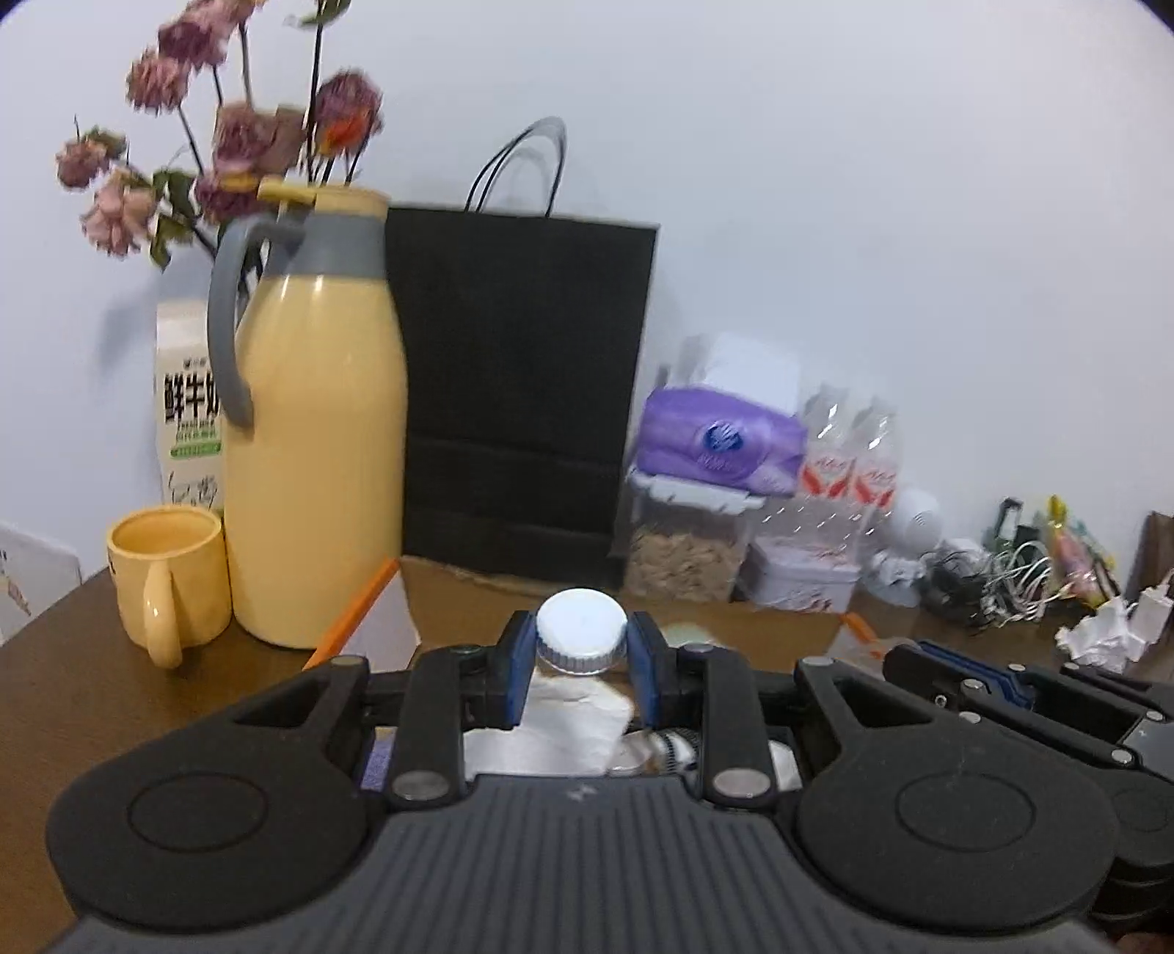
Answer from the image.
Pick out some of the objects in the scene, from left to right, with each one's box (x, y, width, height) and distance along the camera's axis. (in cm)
1. yellow mug: [107, 505, 125, 164]; 27.9 cm
2. milk carton: [155, 300, 68, 210]; 37.4 cm
3. dried flower: [194, 175, 72, 50]; 30.4 cm
4. yellow thermos jug: [208, 178, 199, 471]; 29.7 cm
5. dried flower: [213, 103, 90, 72]; 28.0 cm
6. dried flower: [315, 70, 68, 86]; 30.2 cm
7. black paper bag: [387, 207, 269, 379]; 43.8 cm
8. crumpled white tissue: [464, 671, 169, 108]; 23.4 cm
9. clear plastic container: [624, 471, 139, 130]; 46.4 cm
10. purple tissue pack: [636, 387, 170, 108]; 43.4 cm
11. clear plastic bottle: [798, 383, 55, 117]; 53.8 cm
12. clear plastic bottle: [847, 398, 55, 115]; 55.2 cm
13. crumpled white tissue: [870, 550, 55, 36]; 58.1 cm

